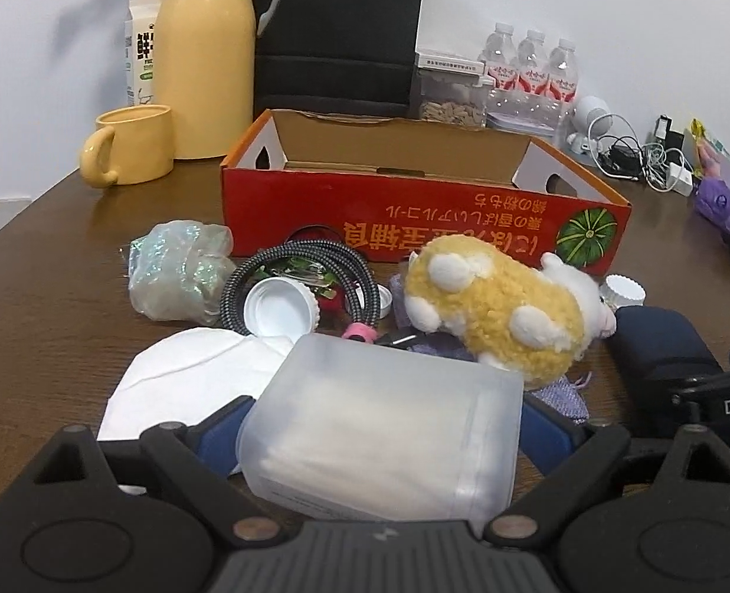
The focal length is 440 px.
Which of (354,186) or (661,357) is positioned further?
(354,186)

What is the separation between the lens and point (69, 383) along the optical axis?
0.670 ft

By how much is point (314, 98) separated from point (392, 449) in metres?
0.622

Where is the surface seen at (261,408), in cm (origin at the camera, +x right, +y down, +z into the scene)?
(-3.1, 3.3, 12.6)

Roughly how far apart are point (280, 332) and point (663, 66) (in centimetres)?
94.6

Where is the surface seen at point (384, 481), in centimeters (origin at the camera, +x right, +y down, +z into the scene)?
(0.5, 4.9, 10.8)

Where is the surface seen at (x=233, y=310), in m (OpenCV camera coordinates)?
(-0.072, 0.008, 0.237)

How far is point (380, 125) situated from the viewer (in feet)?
1.602

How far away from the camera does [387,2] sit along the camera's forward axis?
54.5cm

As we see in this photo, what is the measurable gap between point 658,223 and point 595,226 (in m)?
0.299

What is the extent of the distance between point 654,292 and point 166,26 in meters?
0.613

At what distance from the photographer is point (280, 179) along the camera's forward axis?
0.290 metres

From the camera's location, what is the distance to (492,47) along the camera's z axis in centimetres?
66.6

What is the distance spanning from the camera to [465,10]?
644mm

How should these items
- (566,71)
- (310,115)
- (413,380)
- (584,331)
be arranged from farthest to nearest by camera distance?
1. (566,71)
2. (310,115)
3. (584,331)
4. (413,380)

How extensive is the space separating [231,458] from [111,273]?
244 mm

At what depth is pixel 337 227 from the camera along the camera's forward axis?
1.033 feet

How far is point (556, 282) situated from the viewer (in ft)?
0.709

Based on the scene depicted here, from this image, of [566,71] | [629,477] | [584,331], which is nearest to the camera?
[629,477]

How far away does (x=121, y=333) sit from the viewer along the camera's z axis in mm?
244

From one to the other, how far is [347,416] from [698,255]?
0.539m

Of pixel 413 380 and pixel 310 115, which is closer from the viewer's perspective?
pixel 413 380
